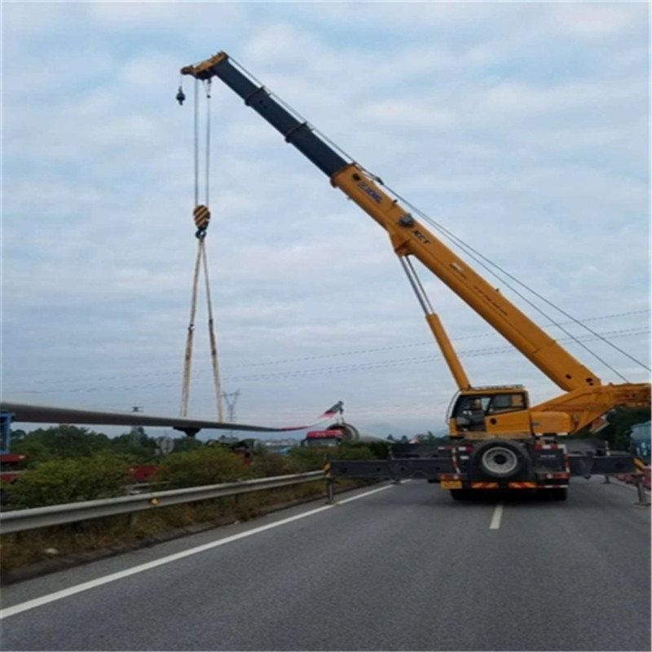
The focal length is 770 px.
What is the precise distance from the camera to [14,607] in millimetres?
6719

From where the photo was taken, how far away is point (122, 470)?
11.0 m

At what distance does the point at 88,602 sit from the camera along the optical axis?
273 inches

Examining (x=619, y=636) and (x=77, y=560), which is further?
(x=77, y=560)

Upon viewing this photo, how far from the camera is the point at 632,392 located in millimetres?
18406

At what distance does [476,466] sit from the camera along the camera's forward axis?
53.8ft

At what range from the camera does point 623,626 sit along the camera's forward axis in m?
6.25

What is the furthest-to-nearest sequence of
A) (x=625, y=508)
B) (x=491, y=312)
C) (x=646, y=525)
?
(x=491, y=312) → (x=625, y=508) → (x=646, y=525)

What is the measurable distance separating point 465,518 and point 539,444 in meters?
3.56

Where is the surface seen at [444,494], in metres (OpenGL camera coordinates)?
(3.08, -4.37, -19.97)

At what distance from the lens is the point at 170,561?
9109mm

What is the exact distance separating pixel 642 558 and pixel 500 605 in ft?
11.3

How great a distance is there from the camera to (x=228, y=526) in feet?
41.8

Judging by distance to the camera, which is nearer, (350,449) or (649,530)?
(649,530)

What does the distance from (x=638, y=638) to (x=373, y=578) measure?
292 centimetres

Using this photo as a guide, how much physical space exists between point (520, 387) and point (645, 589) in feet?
36.5

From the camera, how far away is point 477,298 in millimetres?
19641

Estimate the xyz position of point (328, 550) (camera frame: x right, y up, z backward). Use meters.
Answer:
(0.04, -2.94, -10.05)

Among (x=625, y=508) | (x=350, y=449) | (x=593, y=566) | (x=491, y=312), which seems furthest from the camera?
(x=350, y=449)

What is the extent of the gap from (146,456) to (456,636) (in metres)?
14.4

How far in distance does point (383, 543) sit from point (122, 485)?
12.5 ft

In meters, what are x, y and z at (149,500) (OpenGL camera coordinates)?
(-2.48, -2.46, -10.80)

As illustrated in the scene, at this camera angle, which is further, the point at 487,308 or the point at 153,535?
the point at 487,308
